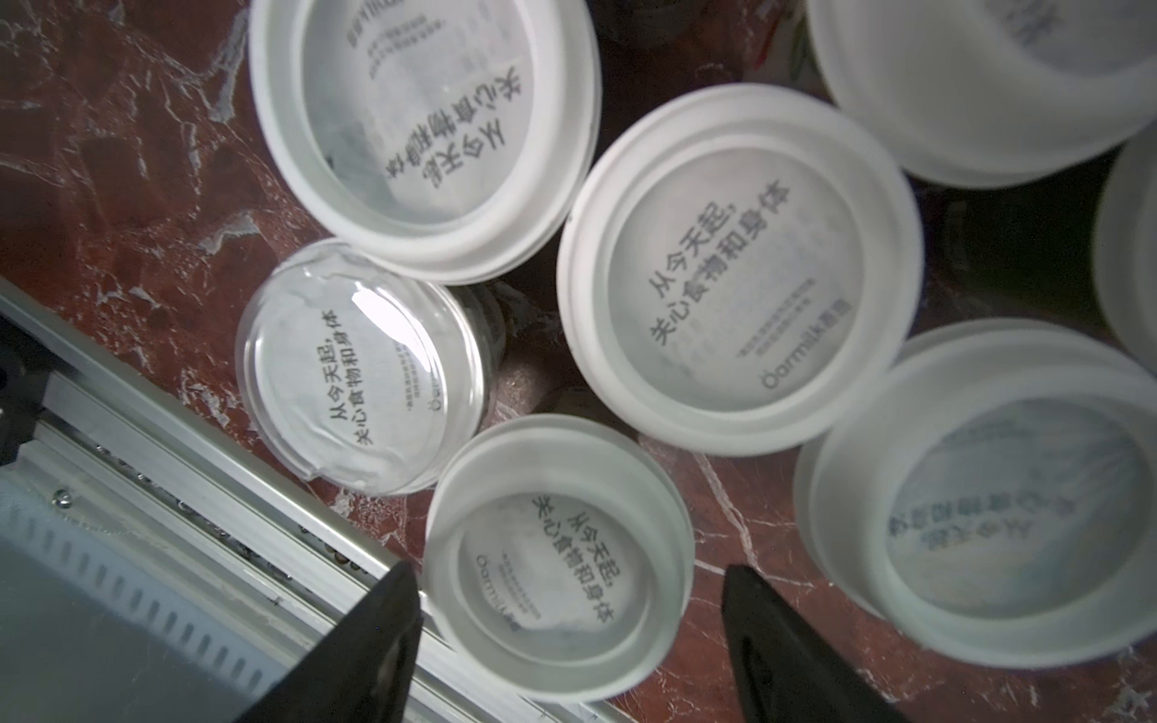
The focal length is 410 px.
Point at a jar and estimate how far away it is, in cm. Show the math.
Location: (557, 563)
Opposite edges: (515, 691), (600, 424)
Apparent size = sqrt((600 - 515)**2 + (691 - 424)**2) = 280 px
Actual size ~ 6.6 cm
Depth = focal length * actual size / apparent size = 410 * 6.6 / 280 = 9.7 cm
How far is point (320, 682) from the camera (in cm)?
6.2
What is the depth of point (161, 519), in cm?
21.3
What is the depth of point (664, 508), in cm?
9.9
